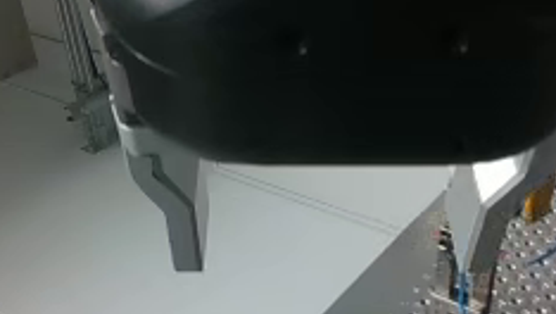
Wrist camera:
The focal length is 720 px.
- From the camera, how far is the point at (108,151), in m? Format: JSON
- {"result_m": 2.20}
- Estimate the distance between the camera and the point at (352,277). I need it in m. Format: JSON
- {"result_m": 1.65}
- The point at (103,286) is less than 3.9 m from camera, true? Format: JSON
- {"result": true}
- Distance from camera: which is greater, the point at (10,8) or the point at (267,277)? Format: JSON
- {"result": "point at (10,8)"}
